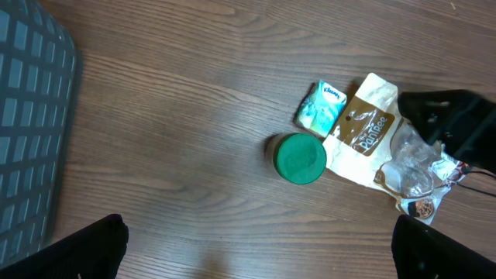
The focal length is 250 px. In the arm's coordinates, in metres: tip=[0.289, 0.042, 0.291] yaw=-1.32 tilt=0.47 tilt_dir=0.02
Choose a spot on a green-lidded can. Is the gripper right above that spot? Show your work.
Green-lidded can: at (297, 156)
Going straight down, the gripper lands at: (225, 161)
Error right in the picture ≈ 0.086 m
Error up in the picture ≈ 0.014 m
Picture right, in the arm's axes = (cos(yaw), sin(yaw)) = (cos(-1.32), sin(-1.32)) = (0.248, -0.969)
Picture up, in the arm's axes = (-sin(yaw), cos(yaw)) = (0.969, 0.248)
Move = error right × picture right + error up × picture up = 0.086 × (0.248, -0.969) + 0.014 × (0.969, 0.248) = (0.035, -0.080) m
Target = tip + move = (0.289, 0.042) + (0.035, -0.080) = (0.324, -0.038) m
Length of the move = √(0.035² + (-0.080)²) = 0.087 m
Lined up (within 0.02 m)? 0.087 ≥ 0.02, so no
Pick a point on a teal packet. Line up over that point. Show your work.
Teal packet: at (324, 103)
Going straight down, the gripper lands at: (225, 161)
Error right in the picture ≈ 0.144 m
Error up in the picture ≈ 0.089 m
Picture right, in the arm's axes = (cos(yaw), sin(yaw)) = (cos(-1.32), sin(-1.32)) = (0.248, -0.969)
Picture up, in the arm's axes = (-sin(yaw), cos(yaw)) = (0.969, 0.248)
Move = error right × picture right + error up × picture up = 0.144 × (0.248, -0.969) + 0.089 × (0.969, 0.248) = (0.122, -0.117) m
Target = tip + move = (0.289, 0.042) + (0.122, -0.117) = (0.411, -0.075) m
Length of the move = √(0.122² + (-0.117)²) = 0.169 m
Lined up to begin with (within 0.02 m)? 0.169 ≥ 0.02, so no
